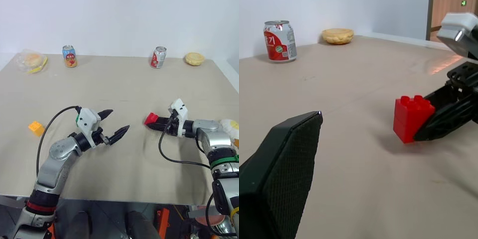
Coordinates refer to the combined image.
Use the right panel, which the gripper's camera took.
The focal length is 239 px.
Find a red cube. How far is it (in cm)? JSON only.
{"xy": [413, 118], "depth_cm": 23.4}
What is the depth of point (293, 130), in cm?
7.6
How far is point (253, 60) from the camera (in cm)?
59.3
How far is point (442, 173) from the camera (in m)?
0.23
